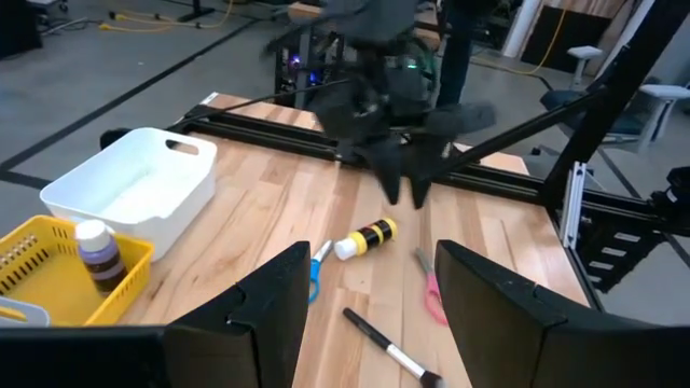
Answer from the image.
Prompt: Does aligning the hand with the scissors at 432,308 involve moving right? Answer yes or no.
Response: yes

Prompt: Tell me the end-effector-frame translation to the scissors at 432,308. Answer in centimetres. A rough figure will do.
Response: 10 centimetres to the right, then 24 centimetres down, then 28 centimetres forward

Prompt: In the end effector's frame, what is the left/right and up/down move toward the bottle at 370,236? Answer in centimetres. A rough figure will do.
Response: 2 centimetres to the right, then 17 centimetres down

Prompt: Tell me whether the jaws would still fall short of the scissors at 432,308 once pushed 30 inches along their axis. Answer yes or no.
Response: no

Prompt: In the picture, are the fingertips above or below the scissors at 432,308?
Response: above

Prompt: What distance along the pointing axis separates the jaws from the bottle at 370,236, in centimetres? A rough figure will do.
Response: 36 centimetres

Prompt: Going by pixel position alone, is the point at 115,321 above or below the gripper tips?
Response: below

